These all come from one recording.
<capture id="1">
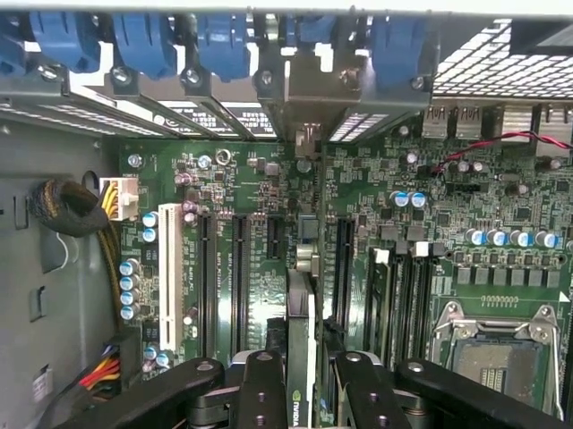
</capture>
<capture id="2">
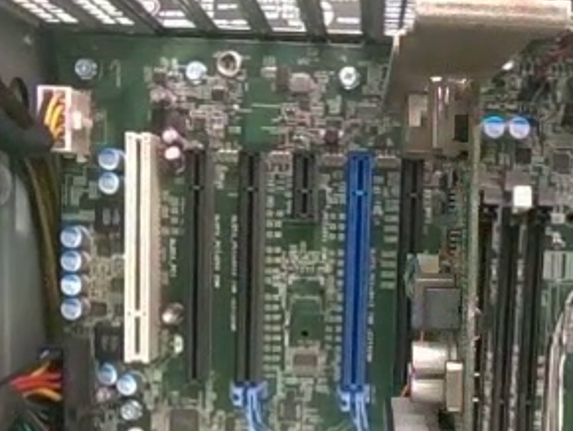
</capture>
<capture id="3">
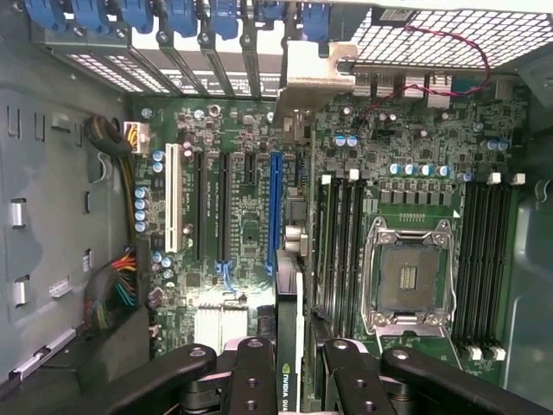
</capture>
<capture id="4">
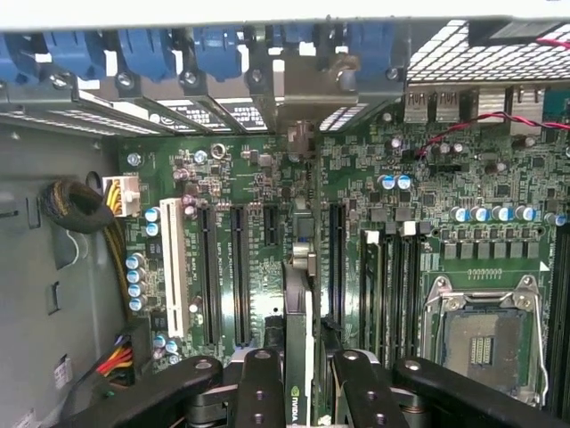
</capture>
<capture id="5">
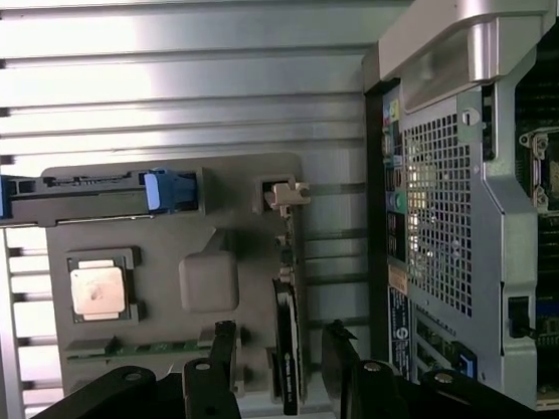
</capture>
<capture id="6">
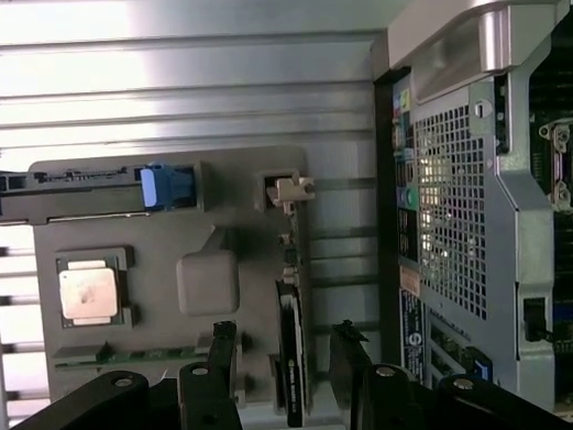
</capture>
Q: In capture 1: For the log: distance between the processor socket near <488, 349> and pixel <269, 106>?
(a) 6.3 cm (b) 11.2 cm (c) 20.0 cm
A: c
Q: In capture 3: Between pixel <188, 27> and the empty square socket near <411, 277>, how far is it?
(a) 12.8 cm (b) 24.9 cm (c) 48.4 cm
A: b
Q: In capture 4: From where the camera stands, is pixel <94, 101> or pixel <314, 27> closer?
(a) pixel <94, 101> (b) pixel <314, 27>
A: b
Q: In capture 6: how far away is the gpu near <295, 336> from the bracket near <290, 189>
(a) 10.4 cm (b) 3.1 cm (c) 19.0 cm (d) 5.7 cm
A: a
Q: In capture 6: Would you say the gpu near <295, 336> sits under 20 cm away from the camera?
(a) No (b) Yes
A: a
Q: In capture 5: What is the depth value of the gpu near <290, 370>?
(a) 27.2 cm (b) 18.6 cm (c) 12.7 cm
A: a
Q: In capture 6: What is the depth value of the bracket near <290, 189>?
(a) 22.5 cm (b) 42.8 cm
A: a
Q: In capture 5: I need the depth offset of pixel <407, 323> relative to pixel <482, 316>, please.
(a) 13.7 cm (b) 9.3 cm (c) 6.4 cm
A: a
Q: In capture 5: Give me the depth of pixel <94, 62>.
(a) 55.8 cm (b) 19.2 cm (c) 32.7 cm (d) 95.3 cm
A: c
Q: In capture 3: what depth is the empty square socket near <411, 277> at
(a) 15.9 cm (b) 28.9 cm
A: b
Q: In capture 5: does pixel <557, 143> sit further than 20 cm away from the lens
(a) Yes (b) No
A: a
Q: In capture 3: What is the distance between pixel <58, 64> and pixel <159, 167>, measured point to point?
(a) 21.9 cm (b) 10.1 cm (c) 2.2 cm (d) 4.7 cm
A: b
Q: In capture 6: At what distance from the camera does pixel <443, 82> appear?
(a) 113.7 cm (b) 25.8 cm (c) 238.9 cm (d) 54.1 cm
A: b
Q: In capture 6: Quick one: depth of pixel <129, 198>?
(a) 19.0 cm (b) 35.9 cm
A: a
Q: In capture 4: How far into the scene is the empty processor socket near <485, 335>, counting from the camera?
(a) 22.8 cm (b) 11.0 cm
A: a
